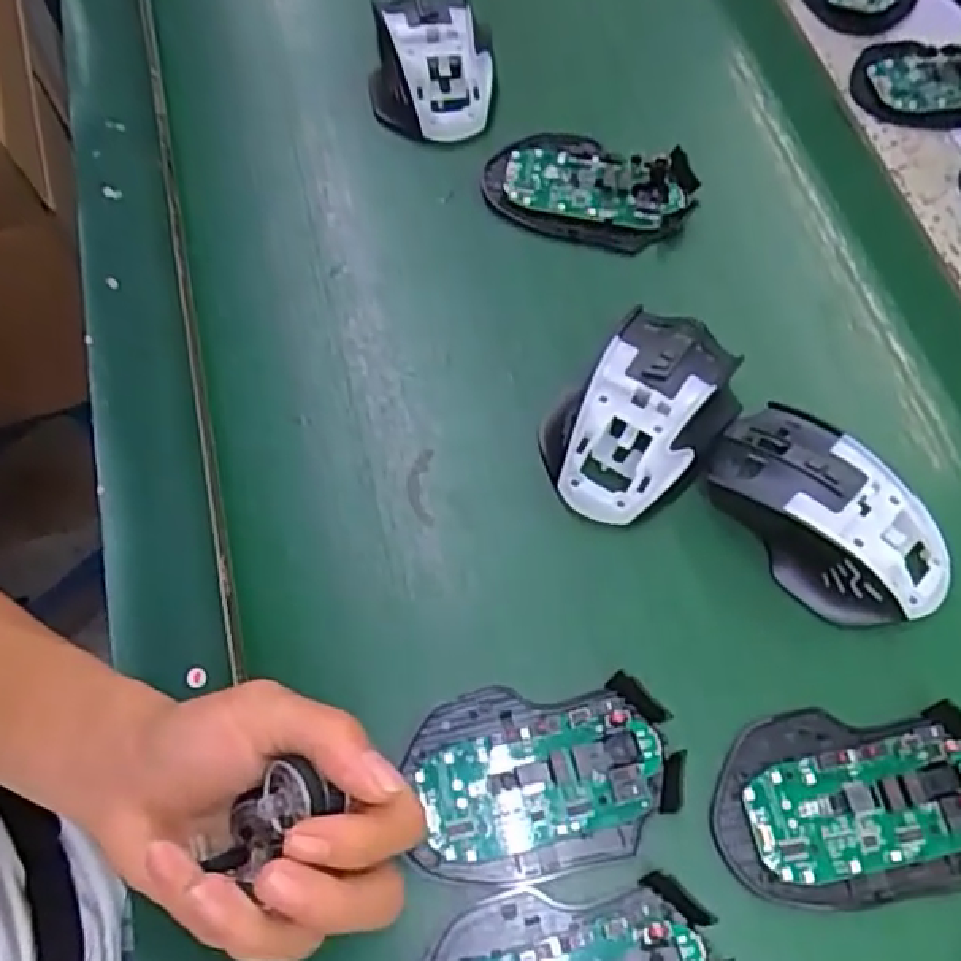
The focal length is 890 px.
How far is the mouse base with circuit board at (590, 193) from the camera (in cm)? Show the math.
Edges: (481, 181), (696, 205)
Physical size ≈ 12.1 cm
Apparent size = sqrt((696 - 481)^2 + (205 - 181)^2) = 216 px
Depth = focal length * physical size / apparent size = 890 * 12.1 / 216 = 49.9 cm
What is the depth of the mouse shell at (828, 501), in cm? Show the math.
Edges: (738, 418), (926, 617)
Physical size ≈ 12.4 cm
Apparent size = sqrt((926 - 738)^2 + (617 - 418)^2) = 274 px
Depth = focal length * physical size / apparent size = 890 * 12.4 / 274 = 40.3 cm
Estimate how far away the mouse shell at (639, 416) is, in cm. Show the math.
Edges: (710, 332), (572, 512)
Physical size ≈ 10.7 cm
Apparent size = sqrt((710 - 572)^2 + (512 - 332)^2) = 227 px
Depth = focal length * physical size / apparent size = 890 * 10.7 / 227 = 42.0 cm
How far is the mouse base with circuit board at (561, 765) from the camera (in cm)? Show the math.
Edges: (402, 770), (684, 770)
Physical size ≈ 11.3 cm
Apparent size = 684 - 402 = 282 px
Depth = focal length * physical size / apparent size = 890 * 11.3 / 282 = 35.7 cm
